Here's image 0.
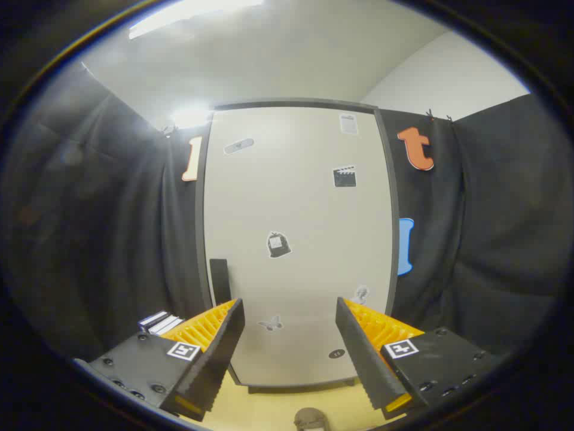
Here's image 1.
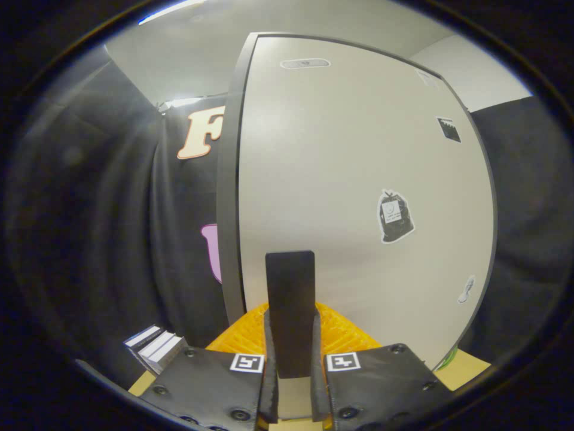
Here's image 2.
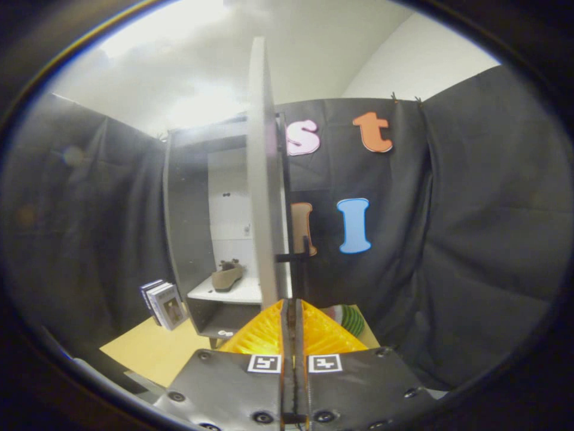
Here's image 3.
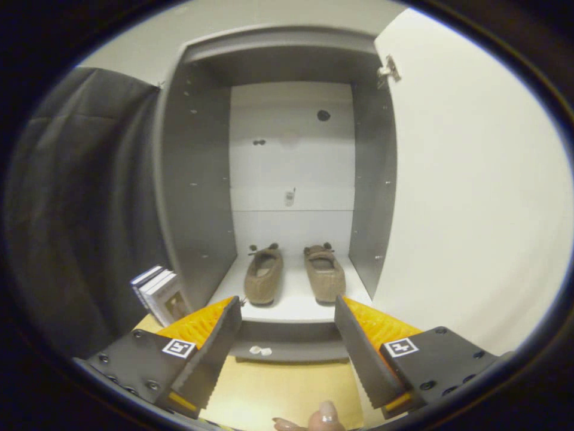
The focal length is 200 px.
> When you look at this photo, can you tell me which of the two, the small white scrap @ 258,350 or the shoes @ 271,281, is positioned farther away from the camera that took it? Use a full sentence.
Comparing the small white scrap @ 258,350 with the shoes @ 271,281, the object at greater depth is the small white scrap.
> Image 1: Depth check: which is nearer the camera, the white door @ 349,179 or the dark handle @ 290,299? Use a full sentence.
Of the white door @ 349,179 and the dark handle @ 290,299, the lower depth value goes to the dark handle.
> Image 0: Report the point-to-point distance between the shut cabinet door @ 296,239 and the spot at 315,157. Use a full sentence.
The distance separating the shut cabinet door @ 296,239 and the spot at 315,157 is roughly 171 millimetres.
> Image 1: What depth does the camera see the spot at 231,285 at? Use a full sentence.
The camera is separated from the spot at 231,285 by 150 millimetres.
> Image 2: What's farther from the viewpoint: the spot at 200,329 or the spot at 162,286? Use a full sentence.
Of the spot at 200,329 and the spot at 162,286, the camera is farther from the spot at 162,286.
